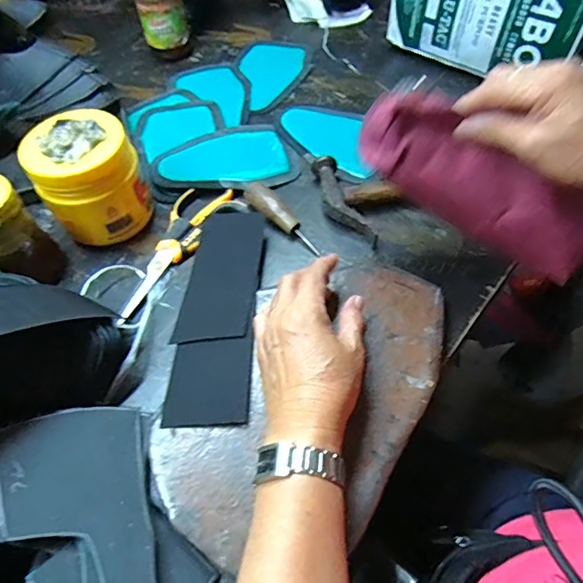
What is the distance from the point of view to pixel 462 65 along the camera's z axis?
0.604m

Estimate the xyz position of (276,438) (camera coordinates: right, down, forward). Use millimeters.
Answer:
(-9, 96, 312)

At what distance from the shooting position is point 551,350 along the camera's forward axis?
0.852 meters

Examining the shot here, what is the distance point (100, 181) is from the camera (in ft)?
1.389

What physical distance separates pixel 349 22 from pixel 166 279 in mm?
498

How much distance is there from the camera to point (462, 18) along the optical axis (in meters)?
0.563

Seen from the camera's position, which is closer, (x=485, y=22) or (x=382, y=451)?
(x=382, y=451)

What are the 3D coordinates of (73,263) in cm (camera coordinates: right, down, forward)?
(-21.7, -2.8, 47.5)

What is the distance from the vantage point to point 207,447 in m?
0.348

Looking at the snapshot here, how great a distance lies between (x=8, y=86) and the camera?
1.792ft

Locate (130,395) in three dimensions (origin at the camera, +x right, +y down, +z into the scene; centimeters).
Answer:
(-13.3, 8.6, 39.5)

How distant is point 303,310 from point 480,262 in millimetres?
209

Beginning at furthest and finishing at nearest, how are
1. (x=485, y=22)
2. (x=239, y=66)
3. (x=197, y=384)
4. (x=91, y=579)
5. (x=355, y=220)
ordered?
(x=239, y=66)
(x=485, y=22)
(x=355, y=220)
(x=197, y=384)
(x=91, y=579)

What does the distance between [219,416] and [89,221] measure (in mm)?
222

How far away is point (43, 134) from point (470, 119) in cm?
36.7

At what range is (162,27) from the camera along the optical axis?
0.627 m

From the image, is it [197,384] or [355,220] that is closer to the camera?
[197,384]

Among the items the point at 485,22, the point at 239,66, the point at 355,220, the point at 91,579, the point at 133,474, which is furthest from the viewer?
the point at 239,66

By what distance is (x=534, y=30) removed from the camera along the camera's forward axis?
0.524m

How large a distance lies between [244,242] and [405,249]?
15.7 cm

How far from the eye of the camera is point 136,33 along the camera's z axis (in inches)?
27.85

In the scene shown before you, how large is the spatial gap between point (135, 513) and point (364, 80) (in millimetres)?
560

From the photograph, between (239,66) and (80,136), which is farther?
(239,66)
